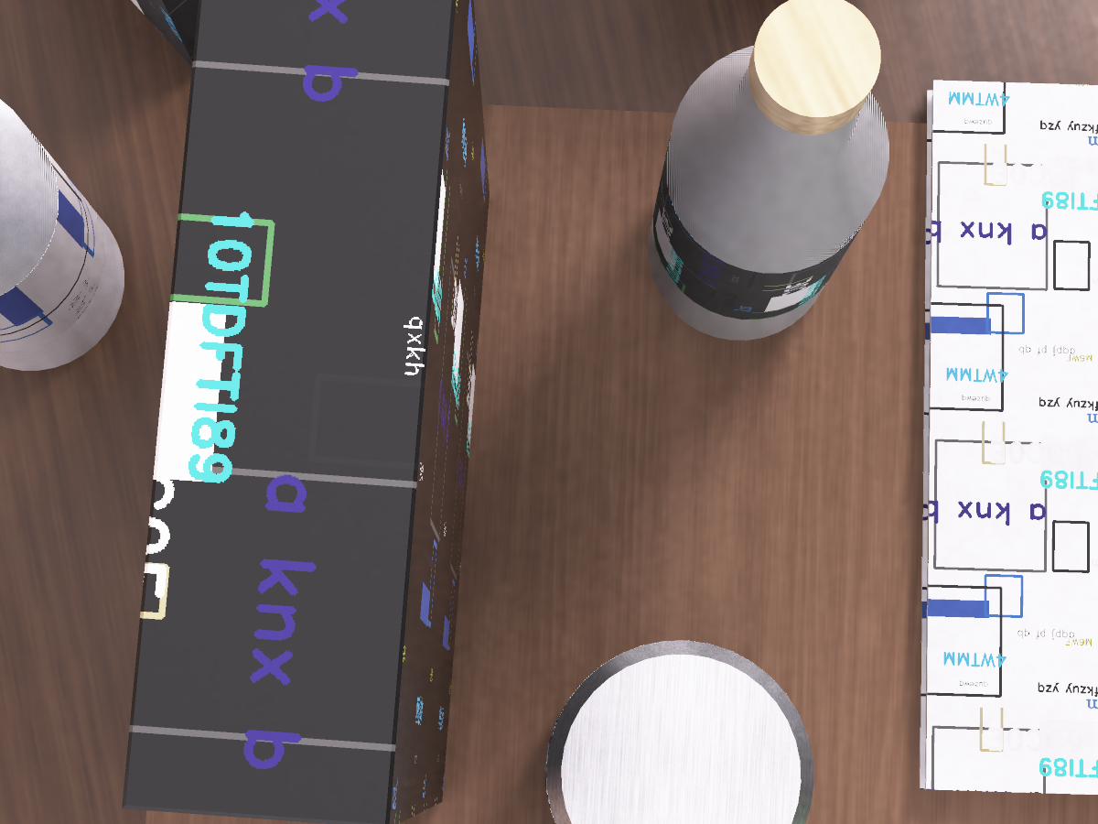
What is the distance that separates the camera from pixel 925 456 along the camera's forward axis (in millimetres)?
813

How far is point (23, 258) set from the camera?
692 mm

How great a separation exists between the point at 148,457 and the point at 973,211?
0.912 feet

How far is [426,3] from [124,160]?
317mm

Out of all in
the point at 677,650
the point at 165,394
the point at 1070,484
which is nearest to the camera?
the point at 165,394

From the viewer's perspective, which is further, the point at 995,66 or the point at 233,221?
the point at 995,66

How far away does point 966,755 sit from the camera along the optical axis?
2.585 feet

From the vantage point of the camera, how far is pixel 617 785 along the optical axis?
69.1 centimetres

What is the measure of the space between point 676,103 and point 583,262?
0.203ft

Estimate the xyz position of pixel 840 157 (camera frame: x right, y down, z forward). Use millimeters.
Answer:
(75, -65, 648)

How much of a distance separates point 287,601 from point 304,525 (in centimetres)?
1.6

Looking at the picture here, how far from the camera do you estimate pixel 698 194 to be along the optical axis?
0.676 m

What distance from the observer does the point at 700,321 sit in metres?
0.804

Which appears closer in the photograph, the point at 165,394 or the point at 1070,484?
the point at 165,394

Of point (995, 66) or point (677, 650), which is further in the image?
point (995, 66)

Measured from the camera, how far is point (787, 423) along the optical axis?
816 millimetres

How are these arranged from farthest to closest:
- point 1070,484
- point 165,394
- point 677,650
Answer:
point 1070,484 → point 677,650 → point 165,394

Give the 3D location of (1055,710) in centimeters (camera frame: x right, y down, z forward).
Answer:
(15.9, 9.4, 79.0)

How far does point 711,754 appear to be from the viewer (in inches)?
27.24

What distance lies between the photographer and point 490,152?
82.7 cm

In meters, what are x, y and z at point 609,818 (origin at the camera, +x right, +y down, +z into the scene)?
(0.017, 0.111, 0.689)

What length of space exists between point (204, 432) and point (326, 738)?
0.222ft

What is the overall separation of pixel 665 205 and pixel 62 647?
247 mm
